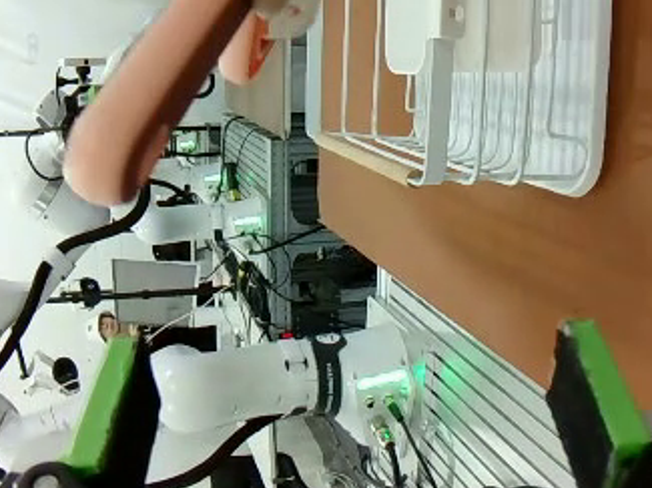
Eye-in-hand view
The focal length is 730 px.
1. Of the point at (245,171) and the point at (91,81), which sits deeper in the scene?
I'd go with the point at (245,171).
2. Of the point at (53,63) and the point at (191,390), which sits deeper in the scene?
I'd go with the point at (53,63).
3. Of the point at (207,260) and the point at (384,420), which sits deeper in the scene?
I'd go with the point at (207,260).
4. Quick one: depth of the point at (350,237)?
The point at (350,237) sits about 111.0 cm away.
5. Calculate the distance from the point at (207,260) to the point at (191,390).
~196.5 cm
